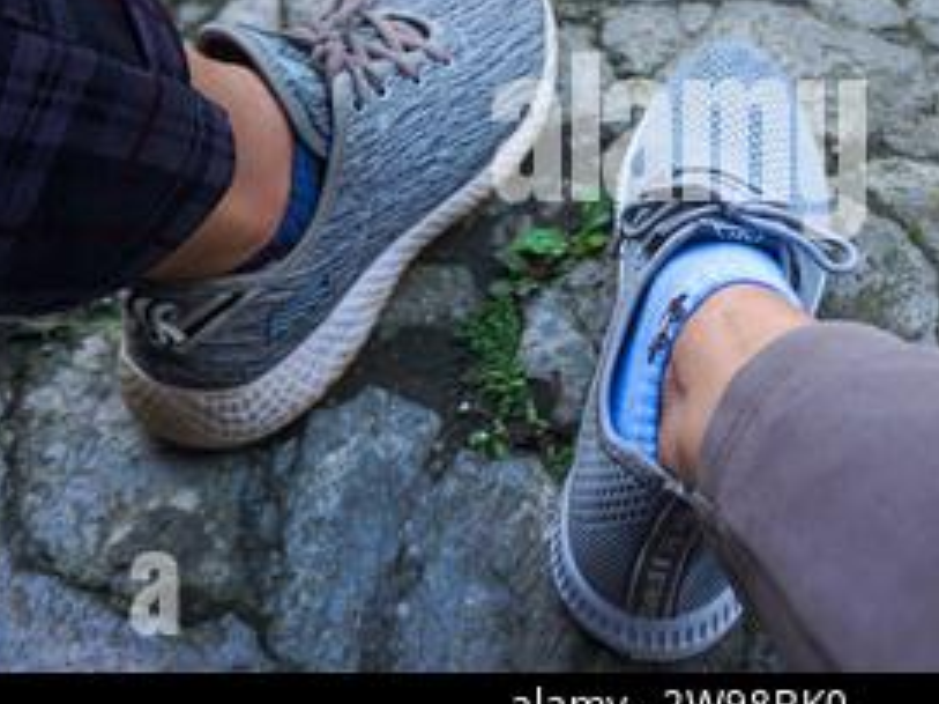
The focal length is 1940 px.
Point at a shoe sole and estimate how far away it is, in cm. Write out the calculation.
Location: (344, 320)
Edge pixels: (185, 445), (556, 78)
Span in the image = sqrt((556 - 185)**2 + (445 - 78)**2) = 522 px
Actual span ~ 21.4 cm
Distance from the camera = focal length * actual span / span in the image = 1940 * 21.4 / 522 = 79.5 cm
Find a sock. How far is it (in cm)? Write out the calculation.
Location: (670, 320)
Edge pixels: (615, 428), (732, 244)
Span in the image = sqrt((732 - 615)**2 + (428 - 244)**2) = 218 px
Actual span ~ 8.8 cm
Distance from the camera = focal length * actual span / span in the image = 1940 * 8.8 / 218 = 78.3 cm
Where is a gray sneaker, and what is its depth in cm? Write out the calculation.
Location: (663, 209)
Edge pixels: (615, 646), (753, 50)
Span in the image = sqrt((753 - 615)**2 + (646 - 50)**2) = 612 px
Actual span ~ 26.3 cm
Distance from the camera = focal length * actual span / span in the image = 1940 * 26.3 / 612 = 83.4 cm
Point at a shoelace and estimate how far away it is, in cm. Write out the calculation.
Location: (739, 213)
Edge pixels: (625, 209), (857, 247)
Span in the image = sqrt((857 - 625)**2 + (247 - 209)**2) = 235 px
Actual span ~ 10.2 cm
Distance from the camera = focal length * actual span / span in the image = 1940 * 10.2 / 235 = 84.2 cm
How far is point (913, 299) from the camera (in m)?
0.880
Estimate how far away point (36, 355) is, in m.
0.840
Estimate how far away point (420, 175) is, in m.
0.846
